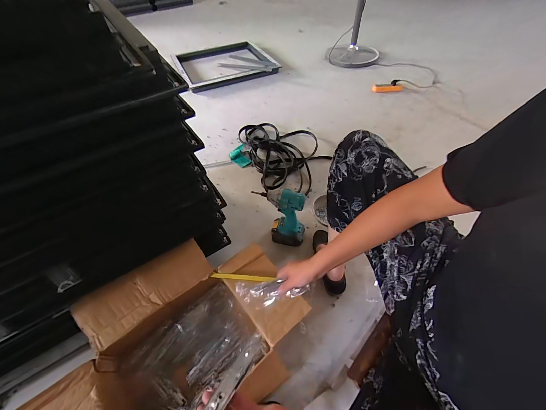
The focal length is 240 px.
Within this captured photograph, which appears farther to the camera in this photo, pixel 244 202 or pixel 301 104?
pixel 301 104

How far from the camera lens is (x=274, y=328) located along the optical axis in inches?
24.47

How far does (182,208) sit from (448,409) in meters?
0.589

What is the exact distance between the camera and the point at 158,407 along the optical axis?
0.612 metres

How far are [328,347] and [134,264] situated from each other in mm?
602

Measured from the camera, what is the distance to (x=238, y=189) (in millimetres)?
1151

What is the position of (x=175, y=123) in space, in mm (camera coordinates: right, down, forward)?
(-192, -159, 463)

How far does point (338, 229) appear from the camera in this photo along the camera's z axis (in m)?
0.682

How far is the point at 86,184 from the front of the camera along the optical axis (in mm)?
442

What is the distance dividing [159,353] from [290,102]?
155.6 cm

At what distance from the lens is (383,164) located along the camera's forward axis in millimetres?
536

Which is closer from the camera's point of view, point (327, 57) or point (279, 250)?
point (279, 250)

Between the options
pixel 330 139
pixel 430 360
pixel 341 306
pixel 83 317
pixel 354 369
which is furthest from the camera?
pixel 330 139

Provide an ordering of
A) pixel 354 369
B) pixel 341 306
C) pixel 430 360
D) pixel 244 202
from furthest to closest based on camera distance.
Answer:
pixel 244 202, pixel 341 306, pixel 354 369, pixel 430 360

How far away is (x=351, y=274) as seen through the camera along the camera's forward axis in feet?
2.821

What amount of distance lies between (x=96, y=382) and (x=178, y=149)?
23.22 inches

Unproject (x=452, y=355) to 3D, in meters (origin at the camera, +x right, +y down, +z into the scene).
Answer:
(0.235, 0.197, 0.310)

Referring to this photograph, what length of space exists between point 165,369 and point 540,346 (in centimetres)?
78.1

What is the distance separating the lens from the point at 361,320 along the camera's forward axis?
2.446 feet

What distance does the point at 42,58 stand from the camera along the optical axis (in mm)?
244

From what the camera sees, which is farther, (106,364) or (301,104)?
(301,104)

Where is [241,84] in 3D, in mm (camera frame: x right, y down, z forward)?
(-239, -921, 1804)

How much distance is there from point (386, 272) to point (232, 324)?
19.51 inches
